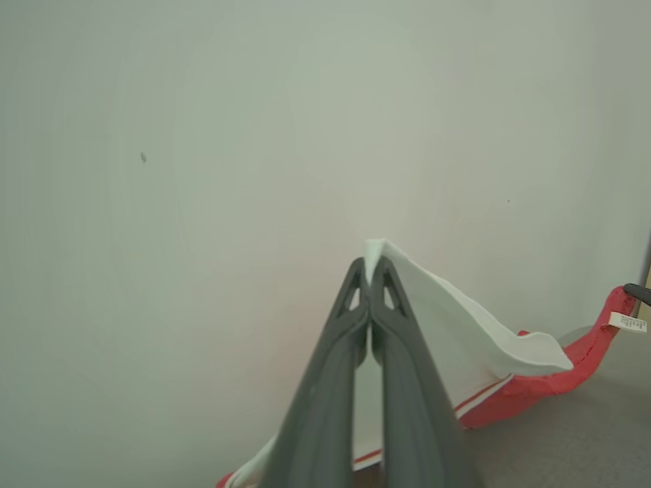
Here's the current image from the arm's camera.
is the surface at (486, 59) more distant from the lens than the plain pale wall at (202, 135)
Write 1 for yes and 0 for no.
Answer: 1
How far is the surface at (458, 205) from where the picture was taken? A rough figure will do. Answer in a sentence.
Answer: The camera is 521 mm from the surface at (458, 205).
Tell me the distance from the camera to the surface at (289, 28). A rough figure will do. Tell me briefly.
Answer: About 368 mm from the camera.
